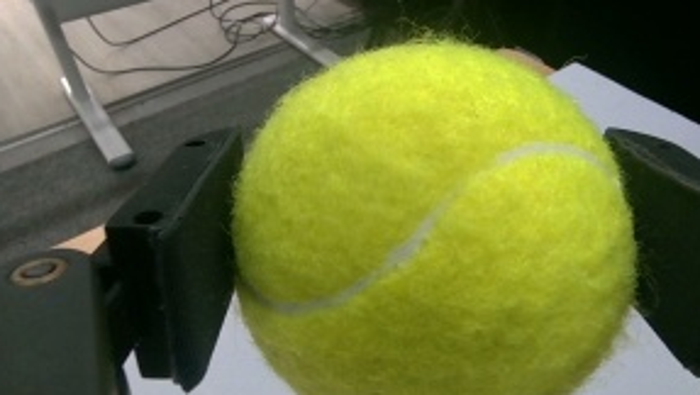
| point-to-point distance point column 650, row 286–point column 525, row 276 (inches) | 1.4 |
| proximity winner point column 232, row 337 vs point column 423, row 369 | point column 423, row 369 |
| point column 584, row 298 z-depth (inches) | 3.0 |
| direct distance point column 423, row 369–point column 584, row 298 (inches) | 1.0 |
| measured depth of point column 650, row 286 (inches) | 3.6 |
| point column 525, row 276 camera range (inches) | 2.8 |
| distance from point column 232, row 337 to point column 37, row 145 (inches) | 61.2 |
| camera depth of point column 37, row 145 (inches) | 64.3 |
